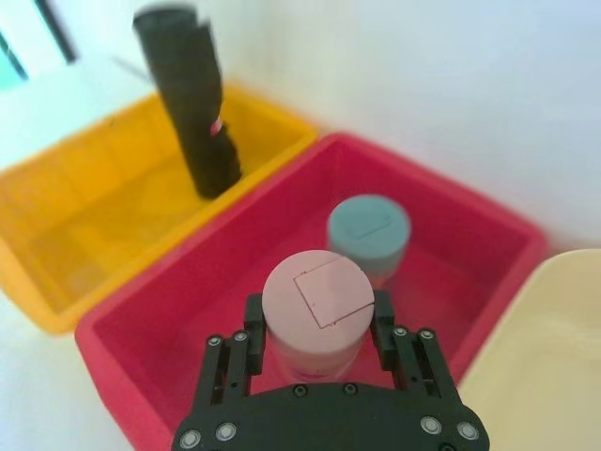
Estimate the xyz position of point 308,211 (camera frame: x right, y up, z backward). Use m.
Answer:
(0.005, 0.011, -0.307)

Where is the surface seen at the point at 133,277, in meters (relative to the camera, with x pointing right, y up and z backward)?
(-0.098, -0.030, -0.215)

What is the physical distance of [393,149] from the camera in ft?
1.01

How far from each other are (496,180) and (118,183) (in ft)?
1.07

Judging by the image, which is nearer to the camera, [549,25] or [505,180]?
[549,25]

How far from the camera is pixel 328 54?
0.30 meters

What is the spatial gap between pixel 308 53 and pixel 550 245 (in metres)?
0.24

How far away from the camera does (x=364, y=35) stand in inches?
10.70

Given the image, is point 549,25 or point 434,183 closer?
point 549,25

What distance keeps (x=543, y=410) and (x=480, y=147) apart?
6.66 inches

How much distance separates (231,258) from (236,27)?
0.24 metres

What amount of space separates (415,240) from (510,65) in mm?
135

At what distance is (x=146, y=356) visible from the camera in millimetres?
239

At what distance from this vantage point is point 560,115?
212 millimetres

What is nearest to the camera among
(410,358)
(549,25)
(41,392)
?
(410,358)

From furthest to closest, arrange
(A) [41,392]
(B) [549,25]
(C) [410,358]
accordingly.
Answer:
(A) [41,392]
(B) [549,25]
(C) [410,358]

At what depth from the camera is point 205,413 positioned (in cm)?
9.9

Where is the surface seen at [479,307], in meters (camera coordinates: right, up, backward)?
(0.126, -0.058, -0.261)

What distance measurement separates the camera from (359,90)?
302 millimetres

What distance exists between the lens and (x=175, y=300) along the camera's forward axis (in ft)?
0.77

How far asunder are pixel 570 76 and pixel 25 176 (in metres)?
0.38

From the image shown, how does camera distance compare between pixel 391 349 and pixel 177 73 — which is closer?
pixel 391 349

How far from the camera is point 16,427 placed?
0.742 feet
